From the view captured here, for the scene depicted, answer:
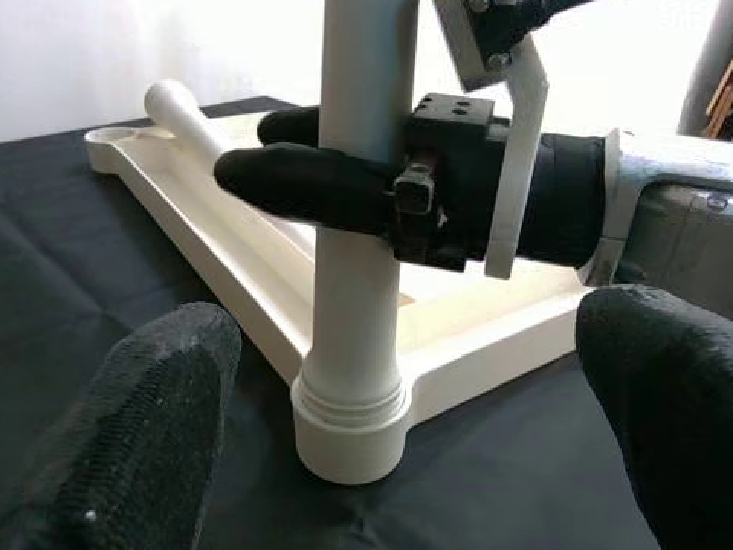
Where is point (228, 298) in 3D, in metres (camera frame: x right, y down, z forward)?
(-0.087, 0.015, 0.388)

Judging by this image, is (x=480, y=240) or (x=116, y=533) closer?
(x=116, y=533)

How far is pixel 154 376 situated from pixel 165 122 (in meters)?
0.56

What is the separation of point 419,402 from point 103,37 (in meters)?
0.68

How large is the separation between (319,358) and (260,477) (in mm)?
74

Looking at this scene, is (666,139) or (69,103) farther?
(69,103)

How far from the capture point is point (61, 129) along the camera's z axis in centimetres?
76.2

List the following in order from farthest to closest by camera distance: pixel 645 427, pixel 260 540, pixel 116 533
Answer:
1. pixel 260 540
2. pixel 645 427
3. pixel 116 533

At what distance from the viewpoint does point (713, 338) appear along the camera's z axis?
7.4 cm

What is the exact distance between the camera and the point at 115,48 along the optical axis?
771mm

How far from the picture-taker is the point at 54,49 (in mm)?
719

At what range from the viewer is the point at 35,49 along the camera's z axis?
704mm

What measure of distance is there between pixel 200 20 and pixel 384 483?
749 millimetres

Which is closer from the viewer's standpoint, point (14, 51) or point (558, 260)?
point (558, 260)

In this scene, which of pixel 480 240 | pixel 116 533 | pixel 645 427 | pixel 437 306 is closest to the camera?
pixel 116 533

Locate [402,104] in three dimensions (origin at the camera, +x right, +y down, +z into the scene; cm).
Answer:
(1.2, -5.8, 20.7)

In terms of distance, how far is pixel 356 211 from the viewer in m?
0.21

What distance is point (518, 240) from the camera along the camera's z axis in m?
0.20

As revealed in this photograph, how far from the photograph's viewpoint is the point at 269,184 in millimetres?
211

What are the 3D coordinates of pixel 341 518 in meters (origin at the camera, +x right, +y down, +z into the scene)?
(-0.011, 0.106, 0.272)

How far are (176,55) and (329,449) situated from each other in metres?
0.73

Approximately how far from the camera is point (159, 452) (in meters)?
0.07

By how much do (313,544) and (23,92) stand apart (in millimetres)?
678
